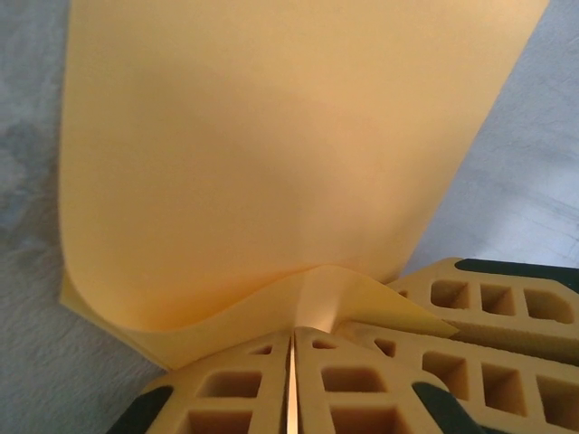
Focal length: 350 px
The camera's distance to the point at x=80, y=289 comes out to 52mm.
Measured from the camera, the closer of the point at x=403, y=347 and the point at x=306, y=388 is the point at x=306, y=388.
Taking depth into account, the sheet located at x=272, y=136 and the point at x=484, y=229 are 130mm apart.
